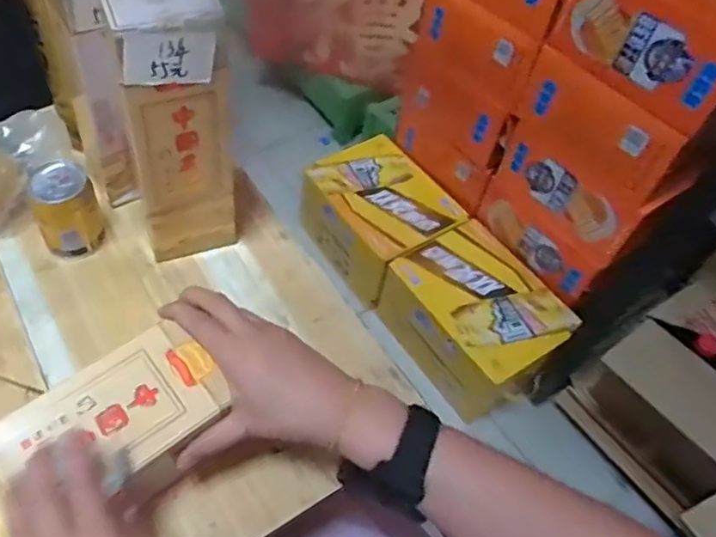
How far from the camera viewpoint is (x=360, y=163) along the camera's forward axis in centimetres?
130.1

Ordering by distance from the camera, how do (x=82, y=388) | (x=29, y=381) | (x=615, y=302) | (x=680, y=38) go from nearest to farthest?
(x=82, y=388) → (x=29, y=381) → (x=680, y=38) → (x=615, y=302)

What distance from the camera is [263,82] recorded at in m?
1.636

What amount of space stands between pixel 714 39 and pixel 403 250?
22.12 inches

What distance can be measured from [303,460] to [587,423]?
760 millimetres

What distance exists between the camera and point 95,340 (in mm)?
581

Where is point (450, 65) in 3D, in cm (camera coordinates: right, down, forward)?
(15.6, -36.1, 110.9)

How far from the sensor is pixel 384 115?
145.1 cm

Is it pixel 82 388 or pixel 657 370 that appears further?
pixel 657 370

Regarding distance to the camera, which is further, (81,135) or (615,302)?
(615,302)

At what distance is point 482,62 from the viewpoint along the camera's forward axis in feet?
3.428

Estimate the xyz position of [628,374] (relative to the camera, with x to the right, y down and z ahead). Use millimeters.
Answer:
(338, 130, 896)

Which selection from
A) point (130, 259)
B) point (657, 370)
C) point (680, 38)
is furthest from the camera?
point (657, 370)

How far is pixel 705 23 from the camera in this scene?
2.514 ft

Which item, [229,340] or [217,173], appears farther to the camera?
[217,173]

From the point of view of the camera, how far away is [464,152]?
1.182 meters

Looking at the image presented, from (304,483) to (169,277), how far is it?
0.244 meters

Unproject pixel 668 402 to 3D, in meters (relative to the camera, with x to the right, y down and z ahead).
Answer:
(0.376, 0.161, 0.881)

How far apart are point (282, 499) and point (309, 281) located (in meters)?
0.222

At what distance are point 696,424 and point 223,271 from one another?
62.1 cm

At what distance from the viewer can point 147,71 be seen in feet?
1.492

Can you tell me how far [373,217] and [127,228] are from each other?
24.18 inches

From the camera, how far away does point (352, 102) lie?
149.8cm
